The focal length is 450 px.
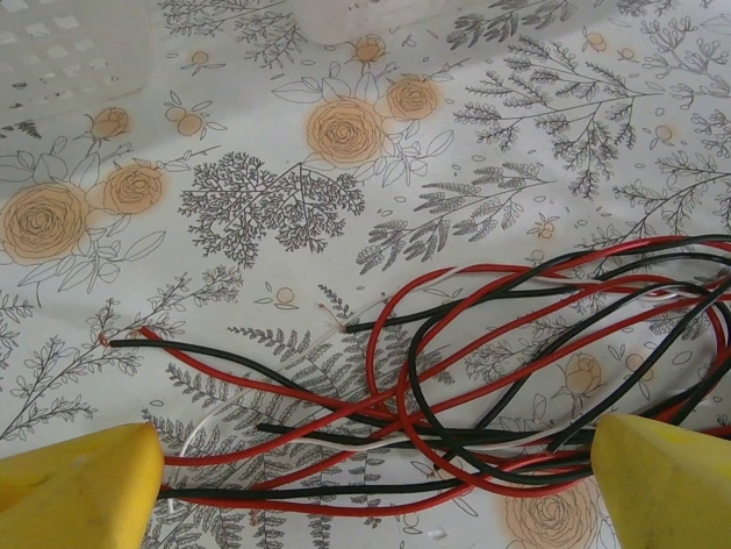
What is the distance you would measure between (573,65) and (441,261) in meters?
0.146

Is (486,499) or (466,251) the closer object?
(486,499)

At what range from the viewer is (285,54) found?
24.4 cm

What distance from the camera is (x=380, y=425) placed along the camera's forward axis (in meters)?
0.180

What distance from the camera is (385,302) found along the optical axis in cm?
20.2

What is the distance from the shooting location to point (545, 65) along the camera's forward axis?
25.3cm

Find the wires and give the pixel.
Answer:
(457, 382)

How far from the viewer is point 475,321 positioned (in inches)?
7.98

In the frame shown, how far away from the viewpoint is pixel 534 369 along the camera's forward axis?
0.190m

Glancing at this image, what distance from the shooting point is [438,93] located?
0.242m

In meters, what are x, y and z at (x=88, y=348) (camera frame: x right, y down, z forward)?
(-0.116, 0.031, 0.188)

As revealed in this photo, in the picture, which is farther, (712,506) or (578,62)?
(578,62)

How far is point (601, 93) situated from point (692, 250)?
0.098 meters

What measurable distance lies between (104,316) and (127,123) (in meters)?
0.098

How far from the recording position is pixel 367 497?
0.580 ft

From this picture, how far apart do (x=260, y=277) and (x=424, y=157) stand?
0.331 ft

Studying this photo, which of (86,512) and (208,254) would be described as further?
(208,254)

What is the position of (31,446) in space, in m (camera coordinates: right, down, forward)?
(-0.130, 0.067, 0.175)
